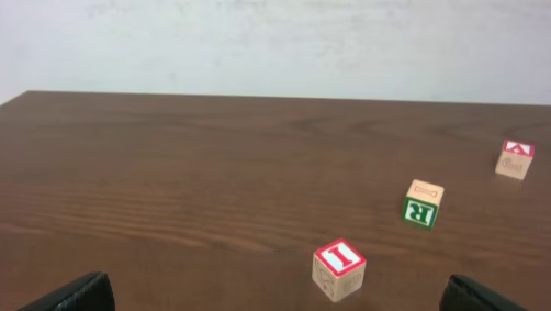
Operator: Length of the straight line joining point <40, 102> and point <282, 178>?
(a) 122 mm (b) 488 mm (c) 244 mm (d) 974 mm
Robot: b
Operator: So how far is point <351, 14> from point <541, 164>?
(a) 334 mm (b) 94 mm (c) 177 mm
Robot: a
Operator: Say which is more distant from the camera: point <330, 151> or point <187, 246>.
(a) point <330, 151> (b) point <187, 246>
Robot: a
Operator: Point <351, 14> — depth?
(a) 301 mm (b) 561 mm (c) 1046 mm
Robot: b
